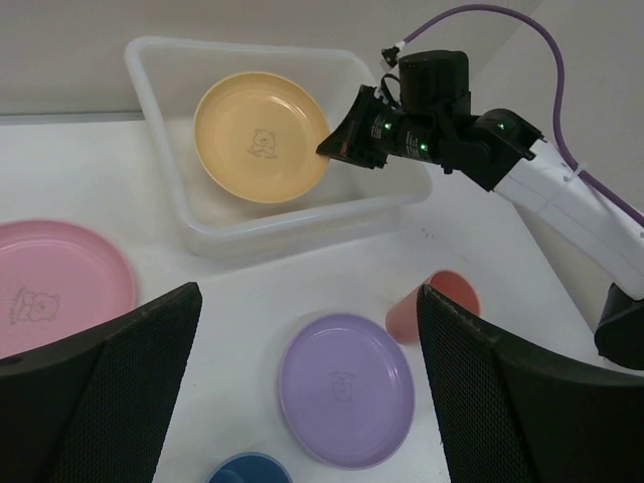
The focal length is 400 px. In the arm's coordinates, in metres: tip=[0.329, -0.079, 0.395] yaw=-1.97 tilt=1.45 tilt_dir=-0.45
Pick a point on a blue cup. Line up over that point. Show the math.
Blue cup: at (247, 467)
Where the gripper would land: (191, 421)
Offset right in the picture ≈ 0.047 m
Offset up in the picture ≈ -0.049 m
Picture right, in the arm's axes = (cos(yaw), sin(yaw)) = (cos(-1.97), sin(-1.97)) = (-0.389, -0.921)
Picture up, in the arm's axes = (-sin(yaw), cos(yaw)) = (0.921, -0.389)
Move = offset right * picture right + offset up * picture up = 0.047 * (-0.389, -0.921) + (-0.049) * (0.921, -0.389) = (-0.063, -0.024) m
Goal = tip + move = (0.329, -0.079) + (-0.063, -0.024) = (0.266, -0.103) m
Length of the move = sqrt((-0.063)^2 + (-0.024)^2) = 0.067 m
Lined up before moving (within 0.02 m)? 0.067 >= 0.02, so no
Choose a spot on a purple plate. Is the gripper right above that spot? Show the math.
Purple plate: at (347, 397)
Where the gripper would land: (191, 421)
Offset right in the picture ≈ 0.199 m
Offset up in the picture ≈ 0.040 m
Picture right, in the arm's axes = (cos(yaw), sin(yaw)) = (cos(-1.97), sin(-1.97)) = (-0.389, -0.921)
Picture up, in the arm's axes = (-sin(yaw), cos(yaw)) = (0.921, -0.389)
Move = offset right * picture right + offset up * picture up = 0.199 * (-0.389, -0.921) + 0.040 * (0.921, -0.389) = (-0.041, -0.199) m
Goal = tip + move = (0.329, -0.079) + (-0.041, -0.199) = (0.288, -0.278) m
Length of the move = sqrt((-0.041)^2 + (-0.199)^2) = 0.203 m
Lined up (within 0.02 m)? 0.203 >= 0.02, so no
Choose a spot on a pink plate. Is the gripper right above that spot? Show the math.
Pink plate: at (65, 281)
Where the gripper would land: (191, 421)
Offset right in the picture ≈ -0.169 m
Offset up in the picture ≈ 0.140 m
Picture right, in the arm's axes = (cos(yaw), sin(yaw)) = (cos(-1.97), sin(-1.97)) = (-0.389, -0.921)
Picture up, in the arm's axes = (-sin(yaw), cos(yaw)) = (0.921, -0.389)
Move = offset right * picture right + offset up * picture up = -0.169 * (-0.389, -0.921) + 0.140 * (0.921, -0.389) = (0.195, 0.101) m
Goal = tip + move = (0.329, -0.079) + (0.195, 0.101) = (0.524, 0.022) m
Length of the move = sqrt(0.195^2 + 0.101^2) = 0.220 m
Lined up (within 0.02 m)? 0.220 >= 0.02, so no
